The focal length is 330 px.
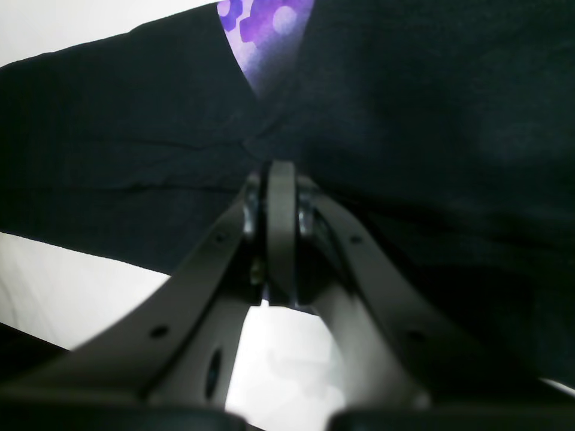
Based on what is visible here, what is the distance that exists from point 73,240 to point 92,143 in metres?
0.093

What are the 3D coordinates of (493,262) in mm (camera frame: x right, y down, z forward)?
(79, 18, 125)

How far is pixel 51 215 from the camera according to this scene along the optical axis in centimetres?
30.0

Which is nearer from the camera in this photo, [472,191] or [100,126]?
[472,191]

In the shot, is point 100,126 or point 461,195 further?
point 100,126

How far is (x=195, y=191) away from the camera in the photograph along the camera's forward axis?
0.214 m

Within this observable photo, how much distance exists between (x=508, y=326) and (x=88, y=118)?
297 millimetres

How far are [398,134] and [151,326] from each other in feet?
0.368

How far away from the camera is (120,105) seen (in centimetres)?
23.3

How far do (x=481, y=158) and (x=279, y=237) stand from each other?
8.3cm

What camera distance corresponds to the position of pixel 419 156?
0.129 m

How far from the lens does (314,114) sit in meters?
0.141

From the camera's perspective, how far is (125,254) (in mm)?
262

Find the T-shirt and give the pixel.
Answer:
(472,119)

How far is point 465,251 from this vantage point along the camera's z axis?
12.6 cm

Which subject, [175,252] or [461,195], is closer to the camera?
[461,195]

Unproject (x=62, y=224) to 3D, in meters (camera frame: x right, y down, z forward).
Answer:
(-0.202, 0.008, 0.293)

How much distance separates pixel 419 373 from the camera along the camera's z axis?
50 millimetres
